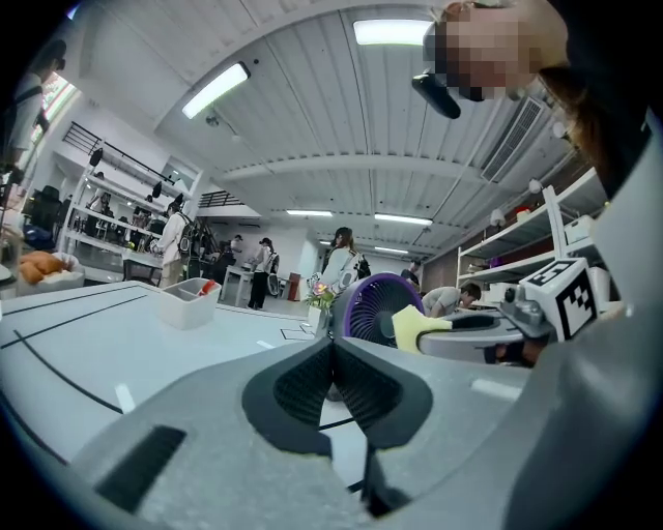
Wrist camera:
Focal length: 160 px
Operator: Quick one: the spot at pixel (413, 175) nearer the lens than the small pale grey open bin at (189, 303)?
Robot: nope
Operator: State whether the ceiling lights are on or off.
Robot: On
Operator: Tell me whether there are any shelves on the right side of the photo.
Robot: Yes, there are white shelves on the right.
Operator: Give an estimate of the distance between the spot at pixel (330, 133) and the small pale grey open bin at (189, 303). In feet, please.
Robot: 8.2 ft
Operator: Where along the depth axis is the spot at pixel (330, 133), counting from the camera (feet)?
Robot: 6.0 ft
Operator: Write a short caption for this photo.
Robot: Gripper's view of a busy indoor workspace
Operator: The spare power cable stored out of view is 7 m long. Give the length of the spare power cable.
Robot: 7 m
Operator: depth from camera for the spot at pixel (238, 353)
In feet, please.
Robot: 0.8 ft
